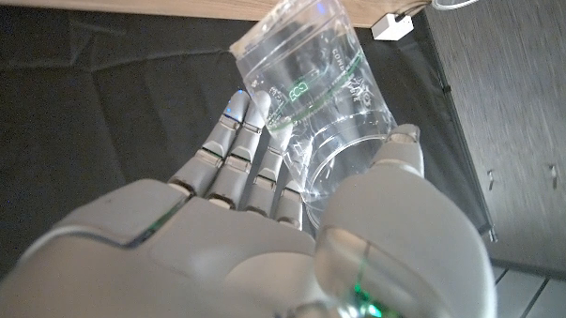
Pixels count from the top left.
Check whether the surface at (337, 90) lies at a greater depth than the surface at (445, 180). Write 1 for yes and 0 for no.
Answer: 0
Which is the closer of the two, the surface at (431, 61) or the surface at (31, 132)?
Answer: the surface at (31, 132)
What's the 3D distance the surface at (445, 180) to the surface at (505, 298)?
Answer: 130.9 centimetres
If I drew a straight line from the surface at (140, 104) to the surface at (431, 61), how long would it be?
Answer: 109.4 centimetres
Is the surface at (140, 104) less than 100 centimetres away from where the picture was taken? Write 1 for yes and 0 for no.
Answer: 1
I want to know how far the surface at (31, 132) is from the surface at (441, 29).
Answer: 226.9 centimetres
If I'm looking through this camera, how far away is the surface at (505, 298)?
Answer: 140.8 centimetres
